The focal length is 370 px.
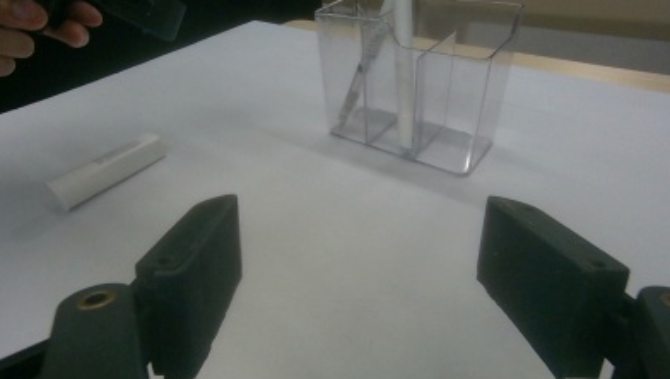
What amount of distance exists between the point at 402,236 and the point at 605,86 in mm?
284

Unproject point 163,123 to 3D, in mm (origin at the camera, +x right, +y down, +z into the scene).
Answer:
(-174, -67, 370)

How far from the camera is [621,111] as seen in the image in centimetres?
32.5

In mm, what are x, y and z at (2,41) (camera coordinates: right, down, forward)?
(-197, -87, 214)

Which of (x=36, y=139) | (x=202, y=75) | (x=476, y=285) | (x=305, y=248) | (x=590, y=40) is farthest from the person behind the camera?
(x=590, y=40)

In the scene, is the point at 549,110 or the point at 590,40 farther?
the point at 590,40

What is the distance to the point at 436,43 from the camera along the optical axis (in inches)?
11.05

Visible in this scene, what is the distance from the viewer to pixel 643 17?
52.80 inches

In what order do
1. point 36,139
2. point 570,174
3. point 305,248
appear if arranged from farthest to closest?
1. point 36,139
2. point 570,174
3. point 305,248

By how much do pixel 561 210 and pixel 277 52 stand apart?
1.309 feet

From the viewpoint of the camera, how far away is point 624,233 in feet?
0.725

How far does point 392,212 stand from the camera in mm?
249

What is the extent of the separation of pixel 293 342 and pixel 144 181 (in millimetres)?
193

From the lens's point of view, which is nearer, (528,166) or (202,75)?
(528,166)

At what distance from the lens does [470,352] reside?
0.172 metres

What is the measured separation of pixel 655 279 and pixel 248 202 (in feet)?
0.797

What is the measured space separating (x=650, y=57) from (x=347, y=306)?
1.730m

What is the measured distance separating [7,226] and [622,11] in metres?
1.808

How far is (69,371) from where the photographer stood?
48 millimetres

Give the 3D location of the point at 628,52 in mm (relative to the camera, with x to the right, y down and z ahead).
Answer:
(1088, -512, 1407)

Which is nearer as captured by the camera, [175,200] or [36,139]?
[175,200]

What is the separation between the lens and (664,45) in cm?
134.6

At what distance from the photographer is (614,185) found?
0.832 feet
